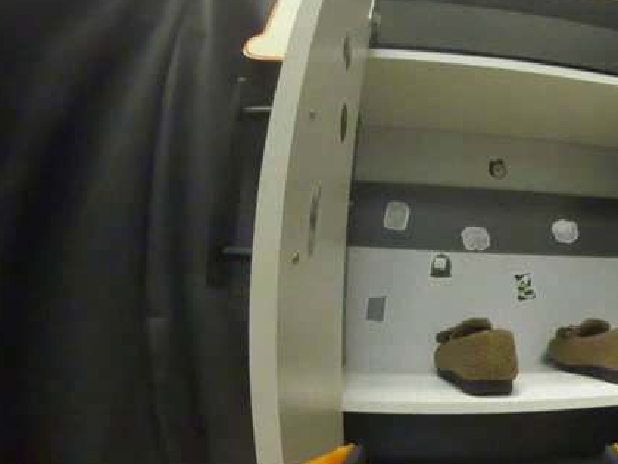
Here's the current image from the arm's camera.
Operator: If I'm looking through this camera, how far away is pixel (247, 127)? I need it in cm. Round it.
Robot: 88 cm
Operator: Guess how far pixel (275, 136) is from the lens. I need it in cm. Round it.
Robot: 26 cm
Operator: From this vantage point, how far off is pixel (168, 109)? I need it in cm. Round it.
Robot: 91 cm
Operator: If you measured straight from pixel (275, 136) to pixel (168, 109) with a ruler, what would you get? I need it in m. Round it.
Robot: 0.75 m
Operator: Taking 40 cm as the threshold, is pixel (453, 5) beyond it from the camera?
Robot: Yep
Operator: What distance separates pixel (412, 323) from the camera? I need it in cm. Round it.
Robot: 75 cm
